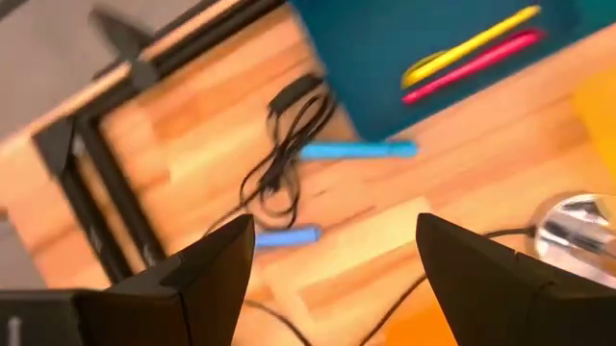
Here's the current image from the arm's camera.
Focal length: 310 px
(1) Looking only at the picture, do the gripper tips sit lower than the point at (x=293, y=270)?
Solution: No.
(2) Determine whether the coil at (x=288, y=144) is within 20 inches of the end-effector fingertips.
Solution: Yes.
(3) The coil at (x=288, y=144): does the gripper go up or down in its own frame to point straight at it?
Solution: Down.
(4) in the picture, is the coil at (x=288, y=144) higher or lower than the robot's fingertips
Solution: Higher.
